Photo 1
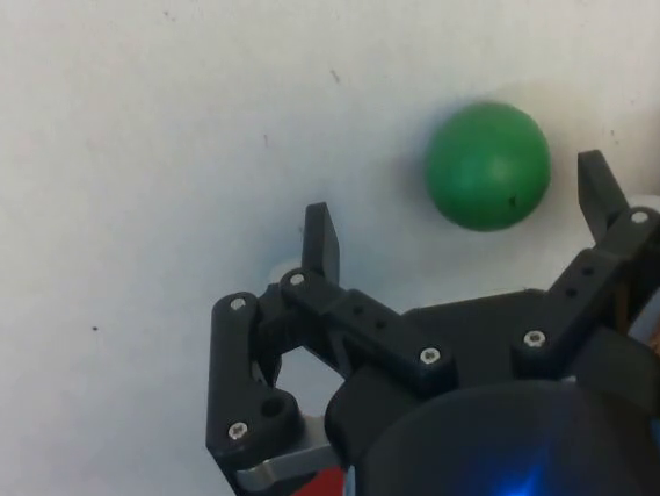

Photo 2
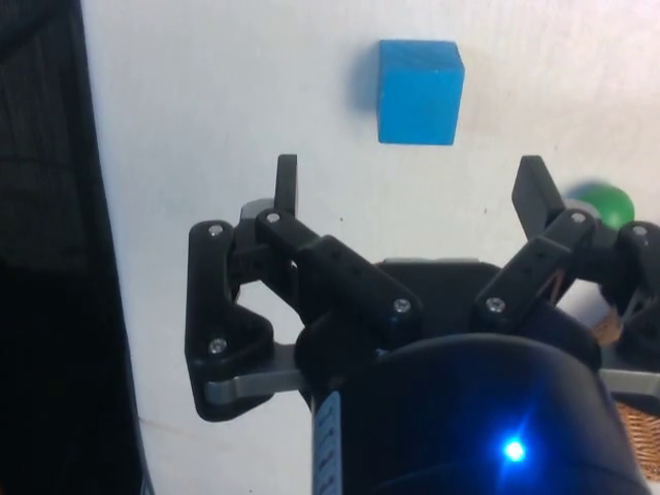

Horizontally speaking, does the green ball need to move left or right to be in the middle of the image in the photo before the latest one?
left
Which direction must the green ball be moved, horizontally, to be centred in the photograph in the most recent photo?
left
